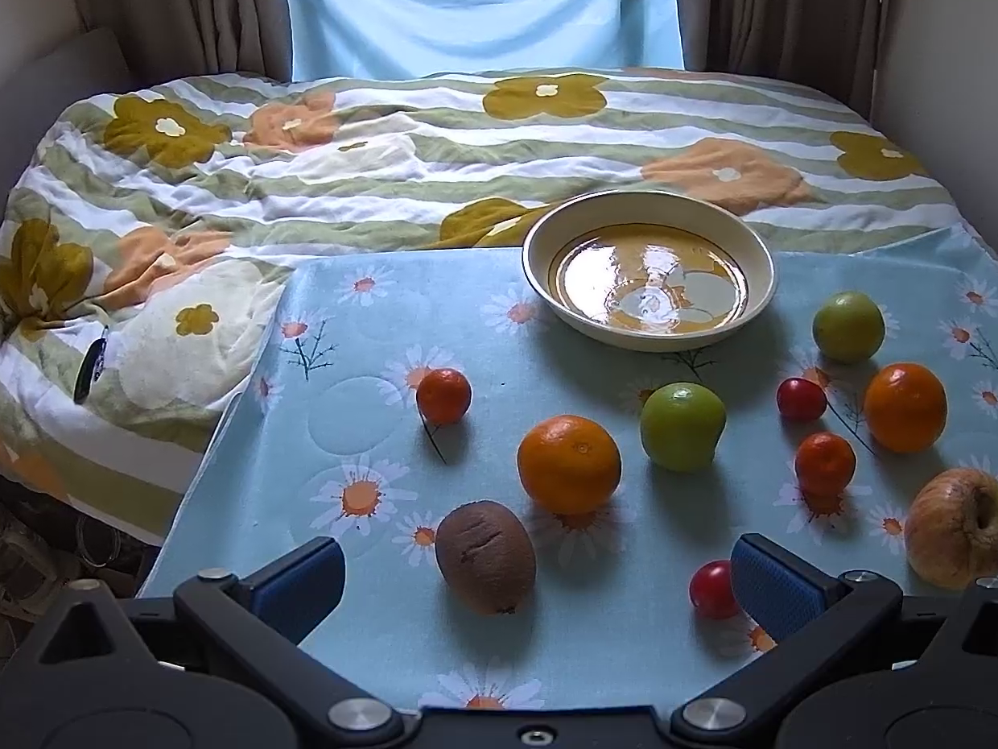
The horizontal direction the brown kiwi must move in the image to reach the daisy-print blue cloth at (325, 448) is left.
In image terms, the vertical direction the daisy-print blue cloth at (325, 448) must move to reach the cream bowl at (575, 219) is up.
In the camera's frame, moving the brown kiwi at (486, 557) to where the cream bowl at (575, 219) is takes 2.3 inches right, 9.4 inches up and 8.4 inches forward.
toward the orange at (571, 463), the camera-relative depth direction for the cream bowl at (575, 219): closer
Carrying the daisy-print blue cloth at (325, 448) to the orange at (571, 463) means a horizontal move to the right in the frame.
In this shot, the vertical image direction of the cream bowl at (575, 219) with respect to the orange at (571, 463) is up.
